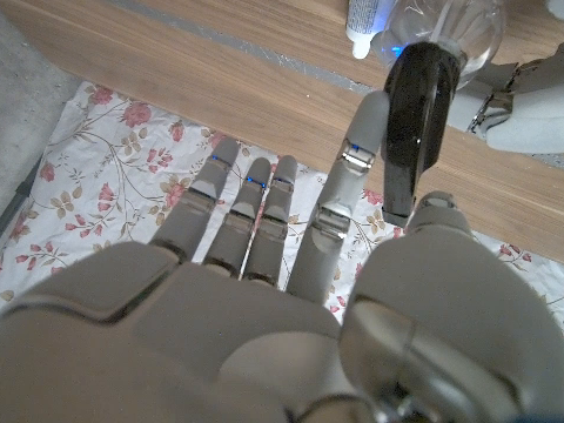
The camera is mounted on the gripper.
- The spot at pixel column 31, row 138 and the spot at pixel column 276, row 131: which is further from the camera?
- the spot at pixel column 31, row 138
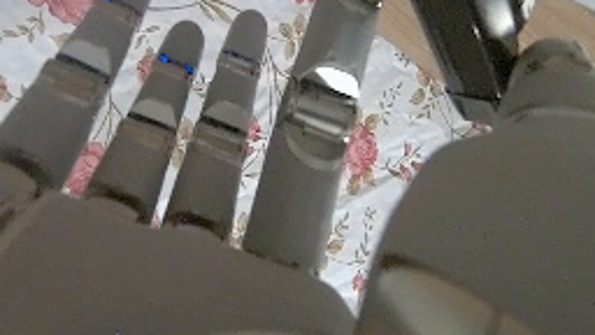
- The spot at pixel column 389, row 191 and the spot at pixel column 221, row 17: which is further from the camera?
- the spot at pixel column 389, row 191
